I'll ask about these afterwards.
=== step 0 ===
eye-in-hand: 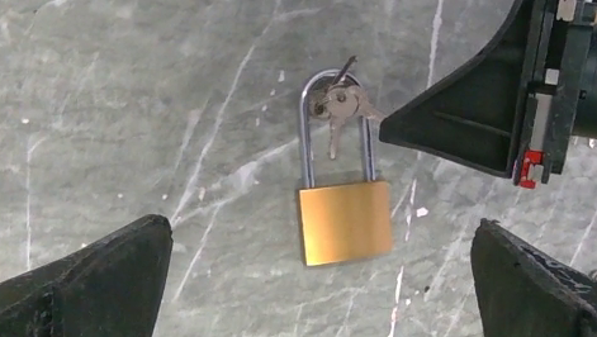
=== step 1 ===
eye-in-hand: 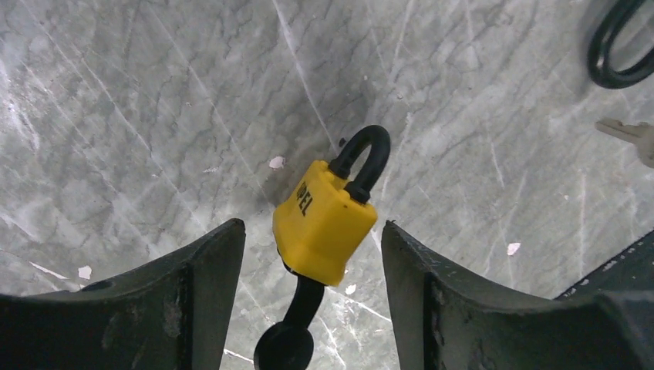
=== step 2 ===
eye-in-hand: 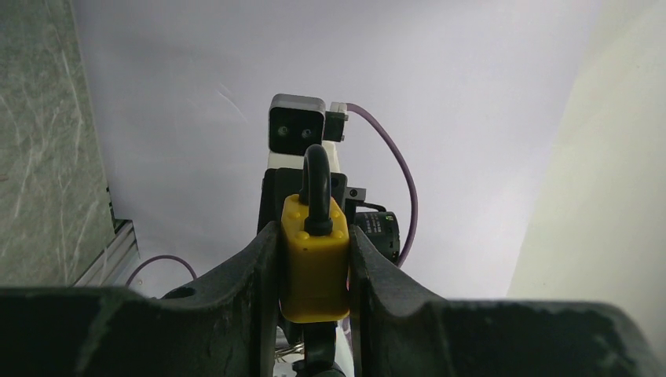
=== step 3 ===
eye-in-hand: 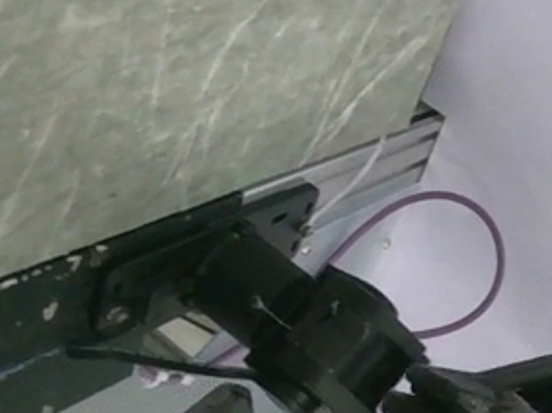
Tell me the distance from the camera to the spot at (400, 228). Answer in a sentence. The spot at (400, 228) appears at a camera distance of 82.0cm.
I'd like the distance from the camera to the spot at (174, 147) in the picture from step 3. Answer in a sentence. The camera's distance to the spot at (174, 147) in the picture from step 3 comes out to 47.9cm.
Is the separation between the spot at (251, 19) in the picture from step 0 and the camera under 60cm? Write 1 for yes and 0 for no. 1
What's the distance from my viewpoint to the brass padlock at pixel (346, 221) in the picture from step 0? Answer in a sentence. The brass padlock at pixel (346, 221) in the picture from step 0 appears at a camera distance of 32.6cm.
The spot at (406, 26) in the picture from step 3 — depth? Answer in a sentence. The image puts the spot at (406, 26) in the picture from step 3 at a depth of 61.4cm.
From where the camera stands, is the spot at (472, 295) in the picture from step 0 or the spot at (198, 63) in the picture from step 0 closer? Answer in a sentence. Between the spot at (472, 295) in the picture from step 0 and the spot at (198, 63) in the picture from step 0, the one more in the foreground is the spot at (198, 63) in the picture from step 0.
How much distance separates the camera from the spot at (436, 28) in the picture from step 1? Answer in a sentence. Measured from the camera, the spot at (436, 28) in the picture from step 1 is 14.0cm away.
